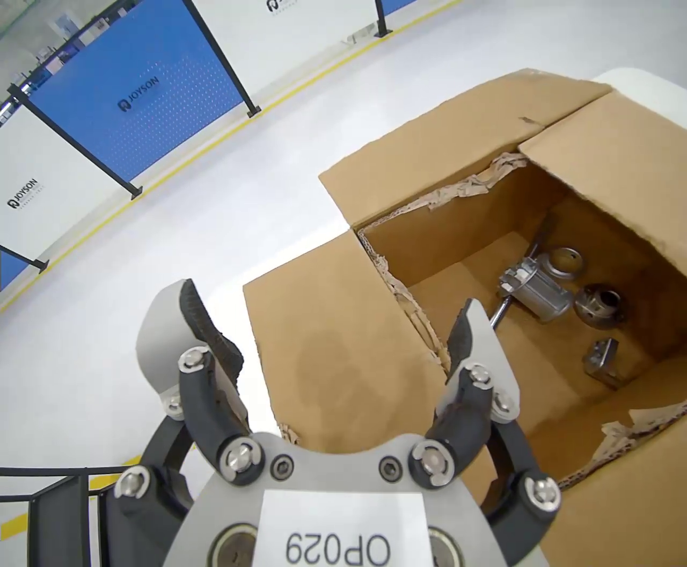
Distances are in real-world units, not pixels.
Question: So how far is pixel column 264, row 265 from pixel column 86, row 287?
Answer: roughly 1.74 m

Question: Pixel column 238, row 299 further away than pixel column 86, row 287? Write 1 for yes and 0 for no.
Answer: 0

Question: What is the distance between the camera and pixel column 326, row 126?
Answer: Approximately 1.81 m.

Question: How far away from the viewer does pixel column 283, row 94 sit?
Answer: Looks like 2.29 m.

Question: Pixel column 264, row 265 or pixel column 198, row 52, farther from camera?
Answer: Pixel column 198, row 52 is further.

